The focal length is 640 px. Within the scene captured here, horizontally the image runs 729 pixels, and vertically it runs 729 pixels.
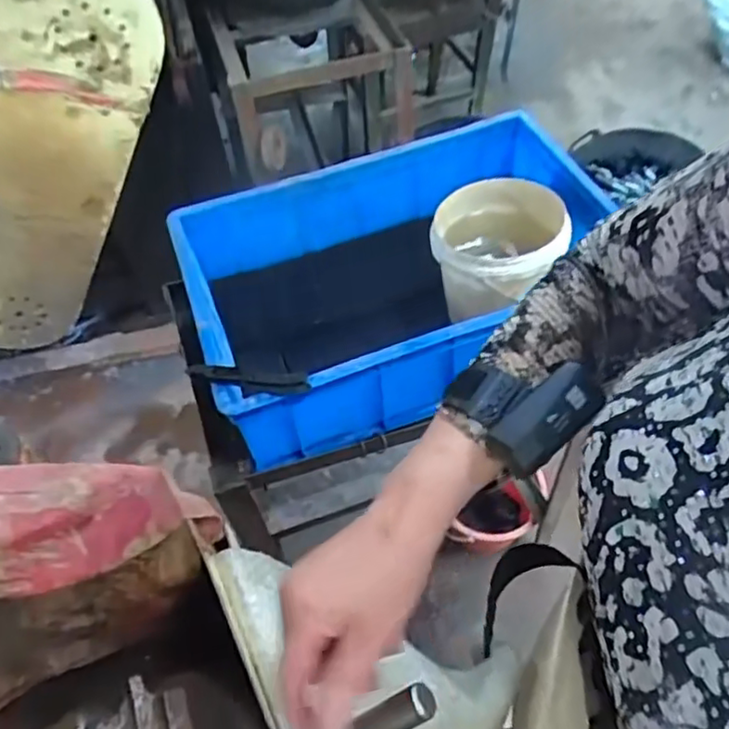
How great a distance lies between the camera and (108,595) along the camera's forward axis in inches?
21.72

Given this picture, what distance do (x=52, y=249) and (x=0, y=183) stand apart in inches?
5.94

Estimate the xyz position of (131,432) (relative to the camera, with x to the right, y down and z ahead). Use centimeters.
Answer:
(-55.6, 16.2, 153.3)

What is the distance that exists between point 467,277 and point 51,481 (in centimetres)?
48.5

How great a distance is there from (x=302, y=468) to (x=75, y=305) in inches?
36.62

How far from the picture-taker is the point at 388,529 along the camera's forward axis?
1.169 ft

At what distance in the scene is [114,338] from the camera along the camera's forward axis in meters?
1.644

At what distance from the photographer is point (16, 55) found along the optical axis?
100.3cm

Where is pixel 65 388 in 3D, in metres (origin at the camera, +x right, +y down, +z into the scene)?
(-0.746, 0.059, 1.604)

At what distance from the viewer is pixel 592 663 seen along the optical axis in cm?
35.5

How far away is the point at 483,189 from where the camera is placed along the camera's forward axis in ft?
2.633

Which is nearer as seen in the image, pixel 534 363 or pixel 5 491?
pixel 534 363

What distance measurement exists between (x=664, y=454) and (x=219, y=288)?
0.771 metres

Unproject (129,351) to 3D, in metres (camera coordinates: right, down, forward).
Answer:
(-0.599, -0.034, 1.639)

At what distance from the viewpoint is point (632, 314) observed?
394 mm

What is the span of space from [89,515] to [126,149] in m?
0.924

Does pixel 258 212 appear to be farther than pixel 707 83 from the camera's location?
No

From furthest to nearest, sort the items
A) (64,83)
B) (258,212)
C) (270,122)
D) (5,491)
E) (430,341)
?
1. (270,122)
2. (64,83)
3. (258,212)
4. (430,341)
5. (5,491)

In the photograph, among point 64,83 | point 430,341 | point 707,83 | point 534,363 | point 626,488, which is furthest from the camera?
point 707,83

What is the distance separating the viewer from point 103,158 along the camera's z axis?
48.12 inches

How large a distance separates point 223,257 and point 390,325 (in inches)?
10.14

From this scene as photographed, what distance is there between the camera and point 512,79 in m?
2.534

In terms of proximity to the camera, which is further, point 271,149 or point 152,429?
point 152,429
